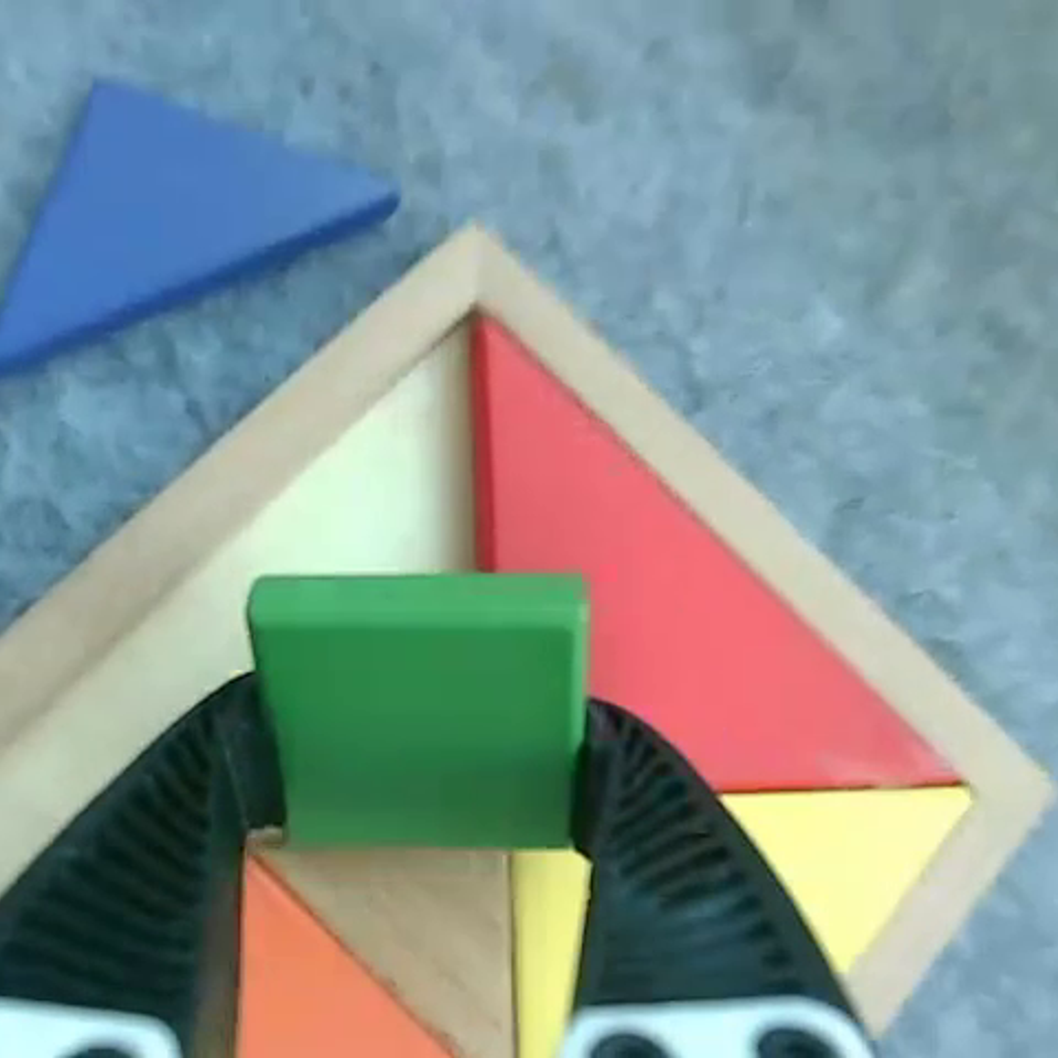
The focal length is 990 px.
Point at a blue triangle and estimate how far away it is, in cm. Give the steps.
Location: (153, 223)
Opposite edges: (109, 82), (198, 296)
Span in the image = sqrt((198 - 109)**2 + (296 - 82)**2) = 232 px
True span ~ 3.3 cm
Depth = focal length * true span / span in the image = 990 * 3.3 / 232 = 14.1 cm
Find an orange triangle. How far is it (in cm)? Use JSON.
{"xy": [309, 979], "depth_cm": 12.5}
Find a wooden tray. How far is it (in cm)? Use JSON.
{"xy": [139, 560], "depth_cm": 13.2}
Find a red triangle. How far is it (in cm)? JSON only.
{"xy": [646, 594], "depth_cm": 14.1}
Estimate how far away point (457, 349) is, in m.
0.150
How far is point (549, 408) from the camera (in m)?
0.144
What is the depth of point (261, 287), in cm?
15.1
